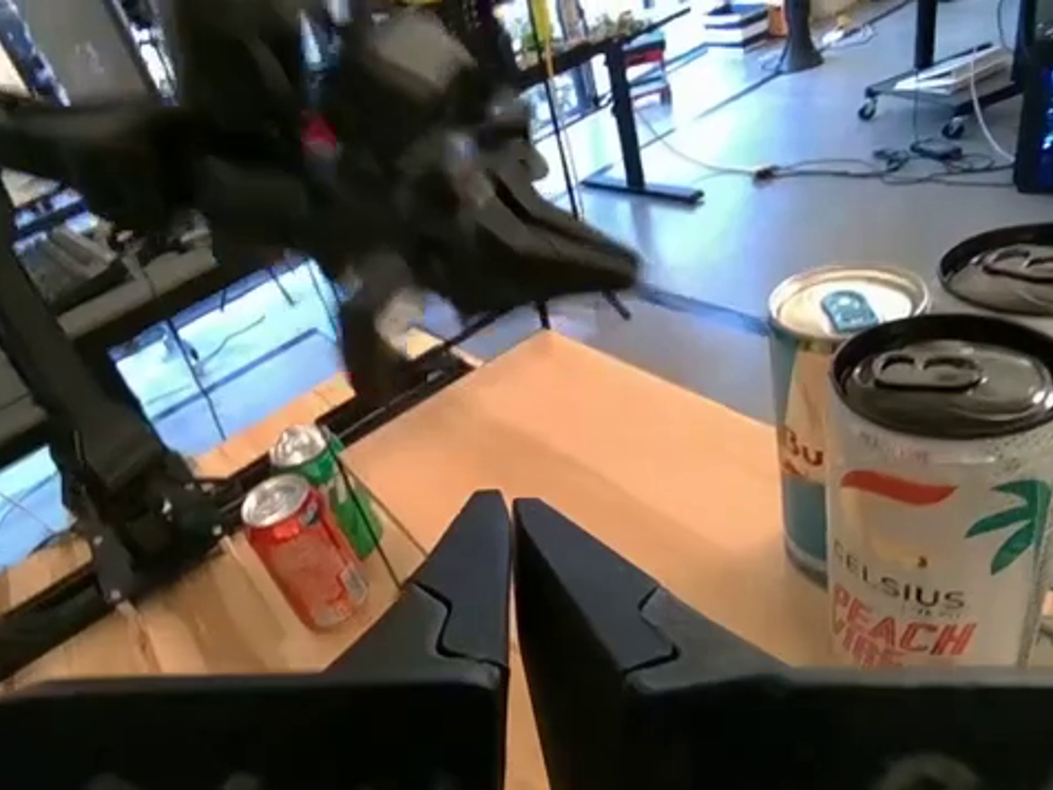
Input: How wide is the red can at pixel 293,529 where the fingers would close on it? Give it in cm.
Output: The red can at pixel 293,529: about 5.9 cm.
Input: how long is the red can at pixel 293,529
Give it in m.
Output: My estimate is 0.130 m.
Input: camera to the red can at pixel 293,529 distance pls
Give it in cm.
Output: Roughly 52.8 cm from the viewpoint.
